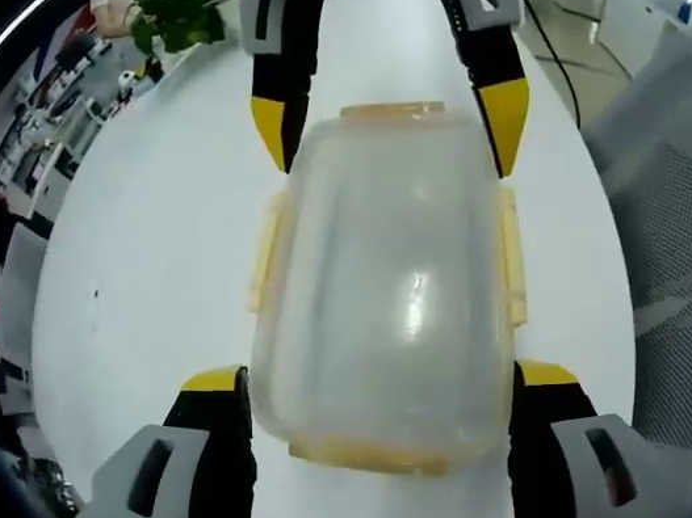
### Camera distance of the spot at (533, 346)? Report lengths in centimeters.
about 14.3 cm

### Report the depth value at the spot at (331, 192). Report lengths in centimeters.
about 23.1 cm

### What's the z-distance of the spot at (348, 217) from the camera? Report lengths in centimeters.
about 22.3 cm

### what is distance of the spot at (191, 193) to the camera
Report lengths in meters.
about 0.272 m

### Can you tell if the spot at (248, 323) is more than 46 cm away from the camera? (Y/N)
N

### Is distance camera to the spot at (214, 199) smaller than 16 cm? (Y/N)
N

